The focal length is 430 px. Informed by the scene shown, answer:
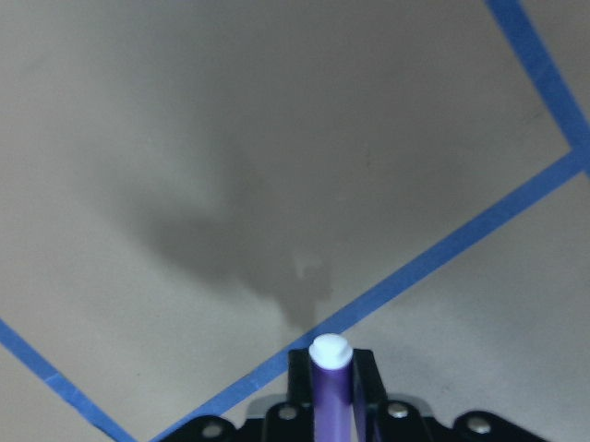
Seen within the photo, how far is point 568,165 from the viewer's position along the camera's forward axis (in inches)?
6.63

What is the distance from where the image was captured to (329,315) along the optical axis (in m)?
0.187

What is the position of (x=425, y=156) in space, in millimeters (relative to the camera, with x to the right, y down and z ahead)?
(51, -25, 167)

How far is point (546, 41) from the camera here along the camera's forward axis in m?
0.155

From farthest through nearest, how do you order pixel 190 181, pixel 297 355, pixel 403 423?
1. pixel 190 181
2. pixel 297 355
3. pixel 403 423

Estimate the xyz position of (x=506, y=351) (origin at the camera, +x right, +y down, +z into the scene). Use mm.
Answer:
(96, 59, 193)

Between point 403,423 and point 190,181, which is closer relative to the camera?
point 403,423

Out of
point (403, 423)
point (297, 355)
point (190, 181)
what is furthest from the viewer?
point (190, 181)

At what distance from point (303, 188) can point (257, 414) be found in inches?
3.39

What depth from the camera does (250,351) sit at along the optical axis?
192 millimetres

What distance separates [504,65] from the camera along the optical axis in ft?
0.516

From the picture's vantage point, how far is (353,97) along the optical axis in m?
0.160

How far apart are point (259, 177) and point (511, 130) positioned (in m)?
0.099

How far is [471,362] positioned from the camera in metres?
0.194

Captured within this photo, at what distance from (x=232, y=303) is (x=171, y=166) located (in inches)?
2.48

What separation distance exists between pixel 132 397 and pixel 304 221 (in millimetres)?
116

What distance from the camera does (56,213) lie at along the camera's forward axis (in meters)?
0.173

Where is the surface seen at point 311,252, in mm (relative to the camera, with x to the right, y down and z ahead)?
(7, 13, 178)

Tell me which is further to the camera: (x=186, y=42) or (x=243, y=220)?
(x=243, y=220)

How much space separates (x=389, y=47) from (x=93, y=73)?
10.8cm

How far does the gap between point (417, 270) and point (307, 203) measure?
0.183 ft

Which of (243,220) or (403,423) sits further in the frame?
(243,220)

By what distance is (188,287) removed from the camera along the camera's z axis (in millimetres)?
183
